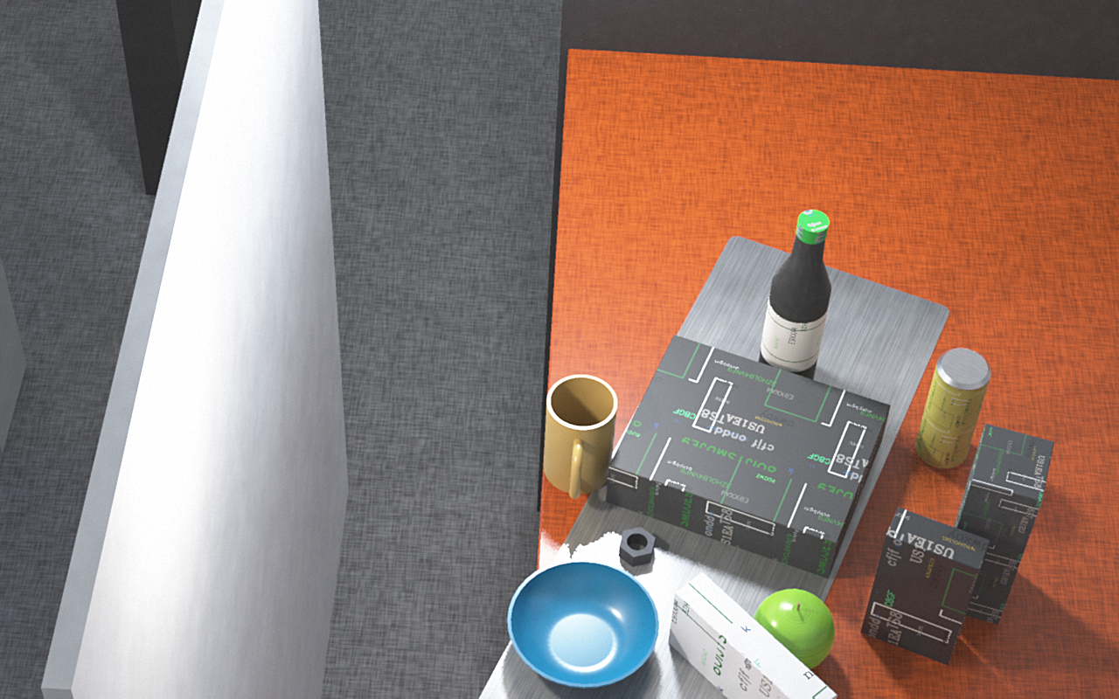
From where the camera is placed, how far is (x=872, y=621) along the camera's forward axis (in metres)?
1.994

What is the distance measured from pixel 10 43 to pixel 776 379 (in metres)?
2.230

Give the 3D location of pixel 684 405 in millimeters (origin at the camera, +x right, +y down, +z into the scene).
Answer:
(125, 56, 2109)

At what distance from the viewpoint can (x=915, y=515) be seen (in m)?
1.910

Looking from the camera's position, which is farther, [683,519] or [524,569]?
[524,569]

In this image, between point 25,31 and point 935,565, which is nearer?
point 935,565

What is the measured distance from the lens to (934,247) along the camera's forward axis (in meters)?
2.349

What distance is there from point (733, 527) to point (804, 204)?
486 millimetres

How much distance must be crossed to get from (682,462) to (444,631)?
1.123 m

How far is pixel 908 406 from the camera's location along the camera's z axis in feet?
7.210

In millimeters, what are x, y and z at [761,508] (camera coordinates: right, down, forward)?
(193, 152, 2030)

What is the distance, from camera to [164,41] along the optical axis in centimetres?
338.7

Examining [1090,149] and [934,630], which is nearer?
[934,630]

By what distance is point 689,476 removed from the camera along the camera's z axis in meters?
2.052

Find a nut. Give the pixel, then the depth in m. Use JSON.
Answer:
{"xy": [636, 538], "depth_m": 2.065}

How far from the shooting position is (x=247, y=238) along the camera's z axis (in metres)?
2.074

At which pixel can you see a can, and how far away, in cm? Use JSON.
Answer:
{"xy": [953, 408], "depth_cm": 207.0}

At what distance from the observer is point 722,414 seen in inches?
82.82

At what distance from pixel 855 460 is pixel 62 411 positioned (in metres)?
1.664
